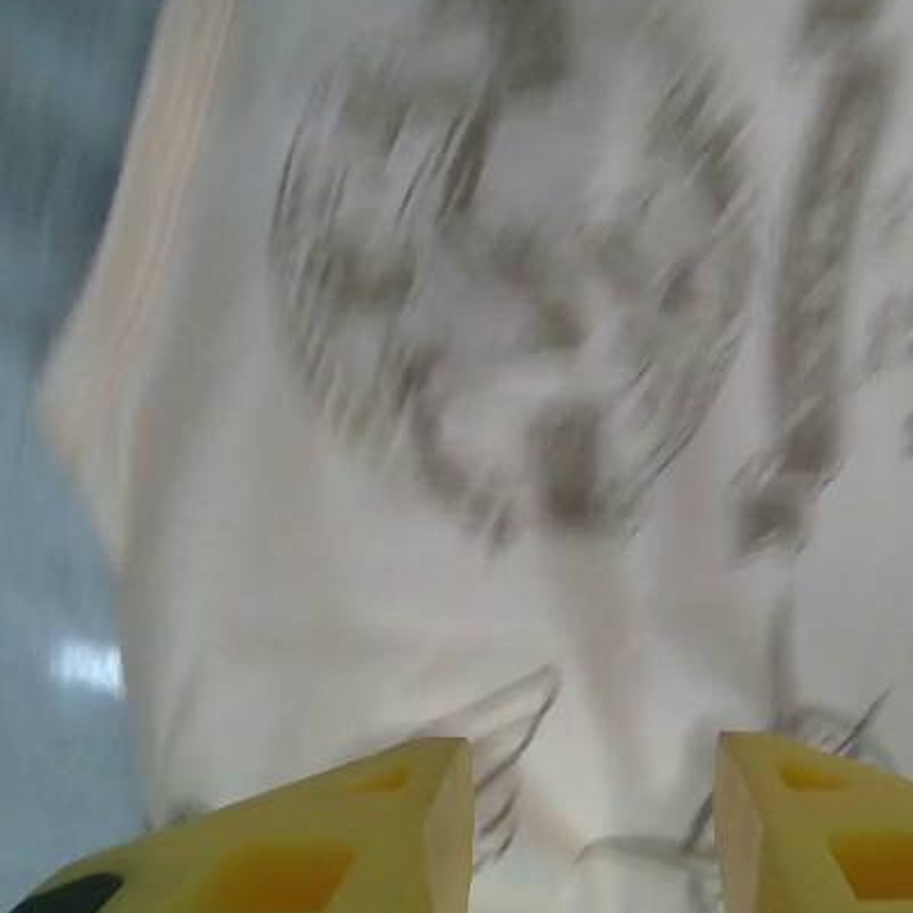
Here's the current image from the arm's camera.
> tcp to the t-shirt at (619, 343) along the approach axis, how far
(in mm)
To be level with the t-shirt at (619, 343), the gripper must still advance 131 mm.
